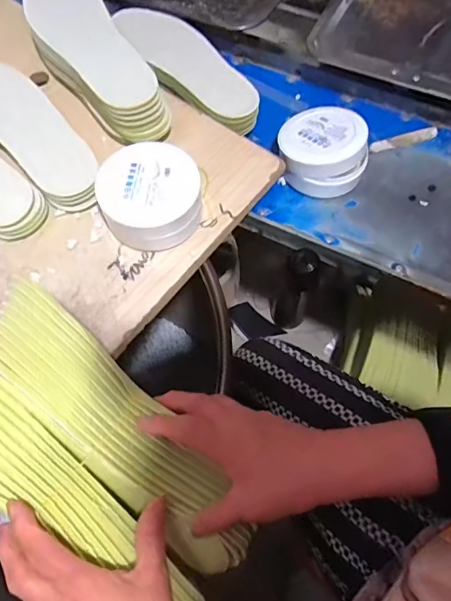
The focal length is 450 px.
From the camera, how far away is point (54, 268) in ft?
1.513

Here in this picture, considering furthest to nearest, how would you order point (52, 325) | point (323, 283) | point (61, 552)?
1. point (323, 283)
2. point (52, 325)
3. point (61, 552)

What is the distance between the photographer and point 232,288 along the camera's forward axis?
3.577 ft

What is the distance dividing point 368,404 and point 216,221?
252 millimetres

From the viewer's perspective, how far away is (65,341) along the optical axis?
1.108 ft

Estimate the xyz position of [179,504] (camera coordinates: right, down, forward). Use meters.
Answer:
(-0.033, 0.148, 0.326)

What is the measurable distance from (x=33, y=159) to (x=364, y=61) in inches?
18.26

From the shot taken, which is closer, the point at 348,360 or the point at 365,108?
the point at 365,108

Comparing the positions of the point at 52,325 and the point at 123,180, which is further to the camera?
the point at 123,180

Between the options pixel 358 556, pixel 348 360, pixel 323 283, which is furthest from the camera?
pixel 323 283

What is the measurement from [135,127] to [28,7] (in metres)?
0.218

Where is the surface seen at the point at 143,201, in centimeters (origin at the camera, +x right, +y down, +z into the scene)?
(-7.9, -9.5, 43.4)

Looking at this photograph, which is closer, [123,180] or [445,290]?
[123,180]

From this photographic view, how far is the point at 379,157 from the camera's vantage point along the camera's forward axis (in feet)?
1.910

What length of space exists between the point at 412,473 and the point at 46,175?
0.437 meters

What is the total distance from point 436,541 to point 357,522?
0.512ft

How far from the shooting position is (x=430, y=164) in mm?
589

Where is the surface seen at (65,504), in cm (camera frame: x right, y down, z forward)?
(-11.2, 14.3, 31.5)

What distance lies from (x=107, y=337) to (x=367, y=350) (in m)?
0.557

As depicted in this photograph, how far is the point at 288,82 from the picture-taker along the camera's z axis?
0.664 metres

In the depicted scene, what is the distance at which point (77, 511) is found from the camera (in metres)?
0.316

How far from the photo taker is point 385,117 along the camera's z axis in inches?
25.09

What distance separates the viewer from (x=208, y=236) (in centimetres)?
47.9
